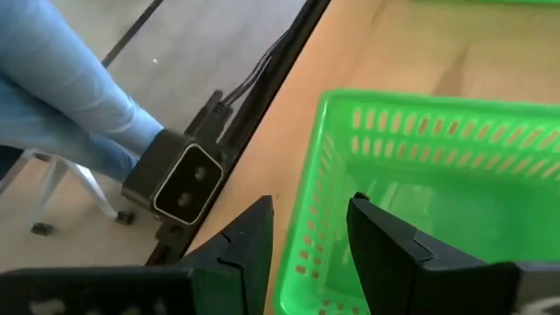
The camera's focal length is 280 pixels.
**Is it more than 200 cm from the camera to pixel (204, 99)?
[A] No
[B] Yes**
[A] No

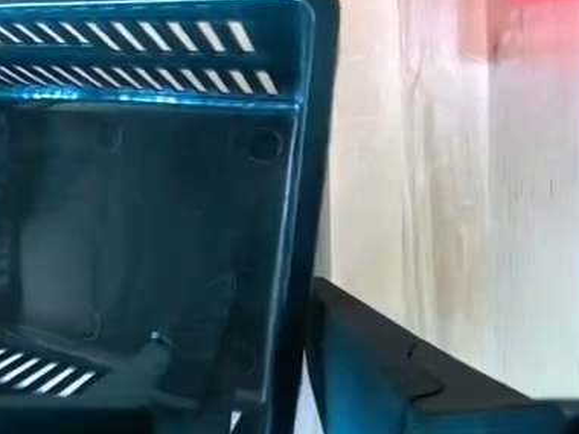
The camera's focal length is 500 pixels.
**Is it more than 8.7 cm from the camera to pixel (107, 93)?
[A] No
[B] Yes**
[B] Yes

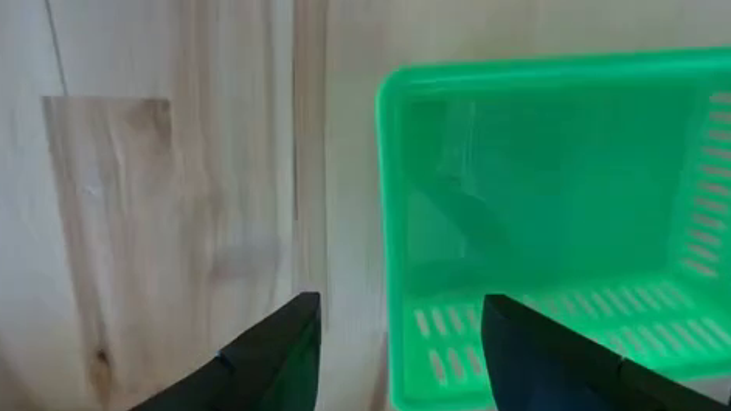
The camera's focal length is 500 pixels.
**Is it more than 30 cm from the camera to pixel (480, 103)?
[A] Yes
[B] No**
[B] No

